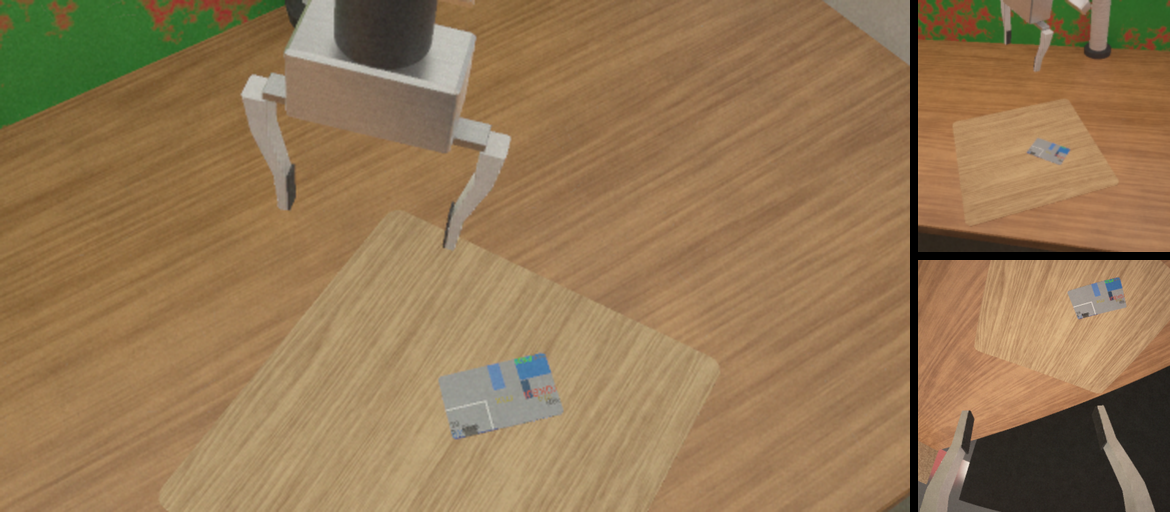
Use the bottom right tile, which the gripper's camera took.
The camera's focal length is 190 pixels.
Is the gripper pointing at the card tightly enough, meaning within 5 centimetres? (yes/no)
no
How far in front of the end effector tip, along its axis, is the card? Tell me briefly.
About 19.4 centimetres along the axis.
